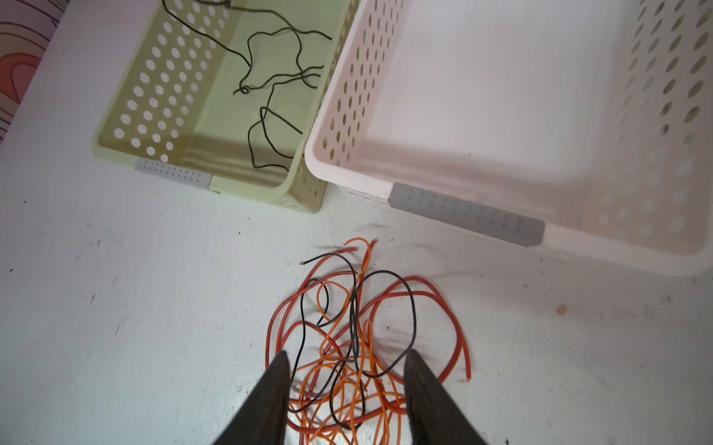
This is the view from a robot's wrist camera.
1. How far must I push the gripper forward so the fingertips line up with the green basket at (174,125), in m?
Around 0.245 meters to go.
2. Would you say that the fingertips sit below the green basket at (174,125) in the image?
Yes.
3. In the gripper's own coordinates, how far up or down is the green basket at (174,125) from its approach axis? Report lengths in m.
Shift 0.050 meters up.
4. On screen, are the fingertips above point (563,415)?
Yes.
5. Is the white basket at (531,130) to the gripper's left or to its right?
Going by the photo, right.
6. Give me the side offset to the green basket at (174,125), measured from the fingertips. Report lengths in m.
Estimate: 0.190 meters left.
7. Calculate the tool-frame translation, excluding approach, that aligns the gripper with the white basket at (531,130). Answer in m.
It's 0.166 meters right and 0.056 meters up.
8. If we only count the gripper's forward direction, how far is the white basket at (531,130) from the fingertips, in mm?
Still 162 millimeters.
